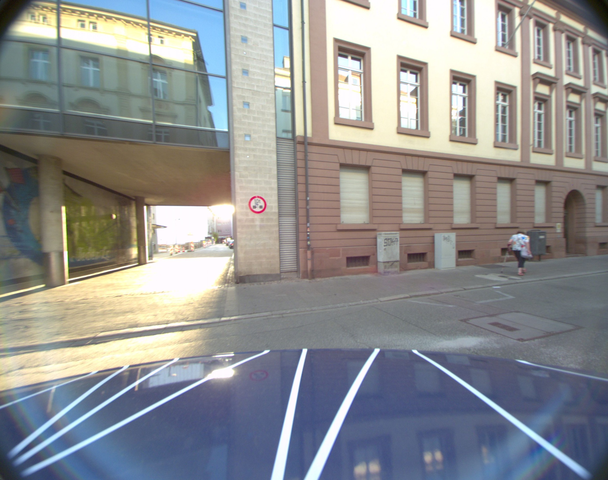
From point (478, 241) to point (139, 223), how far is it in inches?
721

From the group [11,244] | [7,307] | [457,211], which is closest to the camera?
[7,307]

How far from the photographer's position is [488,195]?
9.59m

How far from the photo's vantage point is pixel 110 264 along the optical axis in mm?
11064

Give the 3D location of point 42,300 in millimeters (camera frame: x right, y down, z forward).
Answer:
(-7121, 1575, 5779)

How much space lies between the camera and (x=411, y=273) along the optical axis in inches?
328

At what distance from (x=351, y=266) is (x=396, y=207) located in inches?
113

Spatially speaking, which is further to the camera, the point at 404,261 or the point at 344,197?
the point at 404,261

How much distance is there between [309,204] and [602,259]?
1669 centimetres

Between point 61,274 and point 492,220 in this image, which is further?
point 492,220

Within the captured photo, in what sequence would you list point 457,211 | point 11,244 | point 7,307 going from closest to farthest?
1. point 7,307
2. point 11,244
3. point 457,211

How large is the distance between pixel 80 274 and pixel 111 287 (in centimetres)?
335

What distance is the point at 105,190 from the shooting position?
10815 millimetres

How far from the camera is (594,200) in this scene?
12.2 meters

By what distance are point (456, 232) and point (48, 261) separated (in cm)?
1484

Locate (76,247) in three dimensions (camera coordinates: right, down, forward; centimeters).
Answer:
(-941, 21, 878)

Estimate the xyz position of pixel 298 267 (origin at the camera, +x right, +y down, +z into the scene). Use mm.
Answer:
(-208, 838, 7121)

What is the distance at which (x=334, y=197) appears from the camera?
734 cm

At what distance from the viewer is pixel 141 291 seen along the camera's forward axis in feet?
21.6

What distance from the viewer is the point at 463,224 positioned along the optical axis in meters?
9.48

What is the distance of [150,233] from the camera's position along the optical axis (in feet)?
53.7

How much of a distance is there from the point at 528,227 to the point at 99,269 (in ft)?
68.2

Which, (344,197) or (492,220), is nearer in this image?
(344,197)
